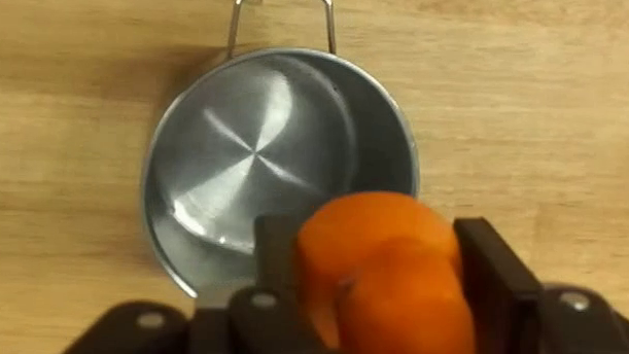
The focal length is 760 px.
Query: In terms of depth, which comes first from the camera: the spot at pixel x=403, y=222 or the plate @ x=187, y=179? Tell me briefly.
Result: I'd need a view that shows the plate, and this one doesn't.
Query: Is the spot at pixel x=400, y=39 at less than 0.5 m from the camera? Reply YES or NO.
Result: YES
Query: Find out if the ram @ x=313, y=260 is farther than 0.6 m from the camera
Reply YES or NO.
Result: I can't see the ram here.
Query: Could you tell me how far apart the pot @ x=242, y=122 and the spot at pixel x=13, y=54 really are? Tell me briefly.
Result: Somewhere around 0.093 m.
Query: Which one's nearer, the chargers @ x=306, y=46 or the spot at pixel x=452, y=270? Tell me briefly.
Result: The camera can't see the chargers from here.
